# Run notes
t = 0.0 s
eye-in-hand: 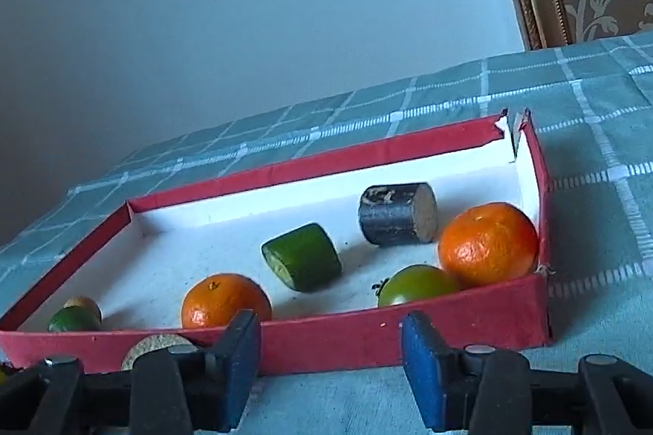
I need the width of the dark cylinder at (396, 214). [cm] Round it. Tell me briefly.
In reality, the dark cylinder at (396, 214) is 4 centimetres wide.
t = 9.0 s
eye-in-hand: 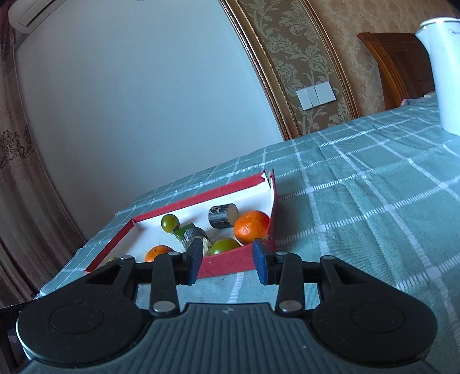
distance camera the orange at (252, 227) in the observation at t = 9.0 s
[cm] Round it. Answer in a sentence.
From the lens, the orange at (252, 227) in the observation at t = 9.0 s is about 23 centimetres away.
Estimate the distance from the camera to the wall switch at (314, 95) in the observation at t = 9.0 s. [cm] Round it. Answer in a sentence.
The wall switch at (314, 95) in the observation at t = 9.0 s appears at a camera distance of 80 centimetres.
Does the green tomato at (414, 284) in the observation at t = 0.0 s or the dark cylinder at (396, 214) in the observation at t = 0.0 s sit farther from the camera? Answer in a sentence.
Seen from the camera, of the green tomato at (414, 284) in the observation at t = 0.0 s and the dark cylinder at (396, 214) in the observation at t = 0.0 s the further one is the dark cylinder.
